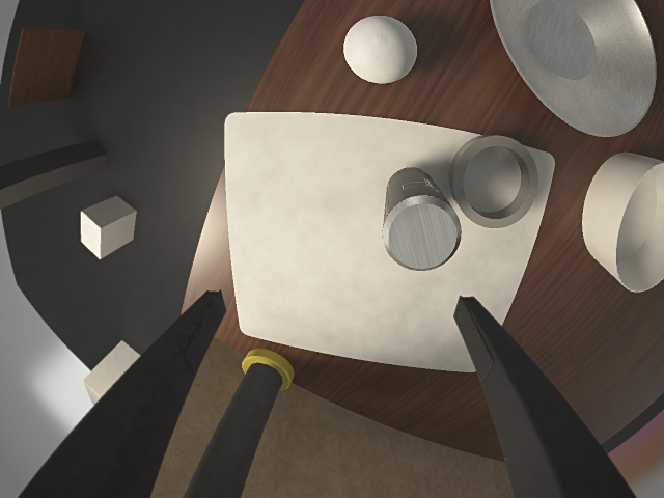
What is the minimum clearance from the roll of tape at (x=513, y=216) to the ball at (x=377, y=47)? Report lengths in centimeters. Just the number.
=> 9
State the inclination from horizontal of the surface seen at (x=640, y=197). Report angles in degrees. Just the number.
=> 0
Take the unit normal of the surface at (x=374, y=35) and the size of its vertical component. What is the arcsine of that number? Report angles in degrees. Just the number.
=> 80
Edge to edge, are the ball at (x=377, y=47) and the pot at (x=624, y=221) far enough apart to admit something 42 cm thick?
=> No.
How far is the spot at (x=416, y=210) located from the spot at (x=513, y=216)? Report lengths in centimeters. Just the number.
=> 16
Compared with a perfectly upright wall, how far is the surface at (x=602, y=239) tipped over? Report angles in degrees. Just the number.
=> 1
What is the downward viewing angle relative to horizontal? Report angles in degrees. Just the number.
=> 63
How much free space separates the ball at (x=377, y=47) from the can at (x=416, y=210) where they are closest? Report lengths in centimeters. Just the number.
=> 9
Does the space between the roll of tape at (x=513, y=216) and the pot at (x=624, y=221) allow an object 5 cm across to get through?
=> Yes.
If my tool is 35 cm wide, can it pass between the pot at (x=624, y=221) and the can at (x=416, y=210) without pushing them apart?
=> No.
